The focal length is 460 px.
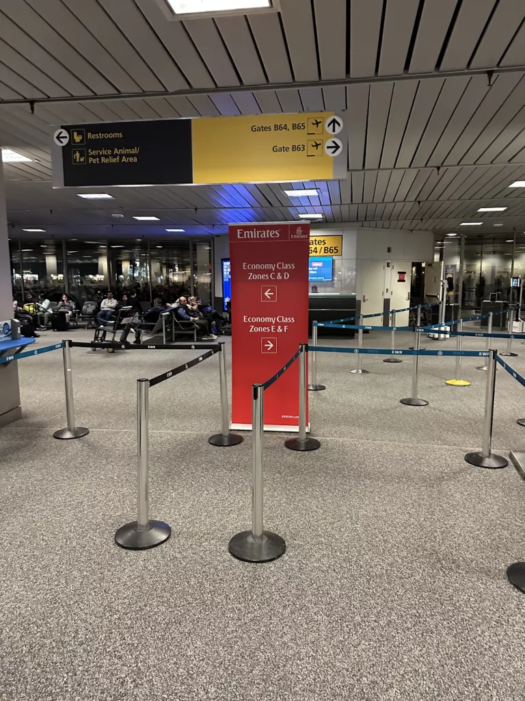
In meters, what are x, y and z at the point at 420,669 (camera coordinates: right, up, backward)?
(0.68, -1.38, -2.00)

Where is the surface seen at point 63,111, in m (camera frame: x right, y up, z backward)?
(-2.14, 2.56, -4.98)

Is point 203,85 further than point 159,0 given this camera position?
Yes

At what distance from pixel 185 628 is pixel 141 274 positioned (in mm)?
18434

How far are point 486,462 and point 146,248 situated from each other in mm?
17245

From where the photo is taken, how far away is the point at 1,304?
5.18 m

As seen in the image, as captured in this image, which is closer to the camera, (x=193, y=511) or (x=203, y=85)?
(x=193, y=511)

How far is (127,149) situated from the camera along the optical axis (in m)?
4.53

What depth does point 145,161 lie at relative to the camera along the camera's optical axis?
4504 millimetres

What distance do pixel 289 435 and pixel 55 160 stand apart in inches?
145

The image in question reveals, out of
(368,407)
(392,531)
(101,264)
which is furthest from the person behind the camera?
(101,264)

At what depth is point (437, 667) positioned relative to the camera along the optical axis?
2.01 meters

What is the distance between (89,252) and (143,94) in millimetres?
15824

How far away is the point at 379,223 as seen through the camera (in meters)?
14.2

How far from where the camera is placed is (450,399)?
6418 millimetres

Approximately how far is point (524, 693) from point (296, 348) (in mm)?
3321

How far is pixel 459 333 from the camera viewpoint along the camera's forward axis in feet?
20.6

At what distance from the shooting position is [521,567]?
8.75 feet

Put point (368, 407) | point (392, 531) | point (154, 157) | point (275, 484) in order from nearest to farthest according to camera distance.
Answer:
point (392, 531)
point (275, 484)
point (154, 157)
point (368, 407)

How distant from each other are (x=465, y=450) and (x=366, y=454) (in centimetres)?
99

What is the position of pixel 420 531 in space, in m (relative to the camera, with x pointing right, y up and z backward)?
(1.06, -1.21, -3.10)

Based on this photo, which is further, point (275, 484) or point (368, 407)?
point (368, 407)

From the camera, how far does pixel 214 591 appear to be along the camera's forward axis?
2.50 m
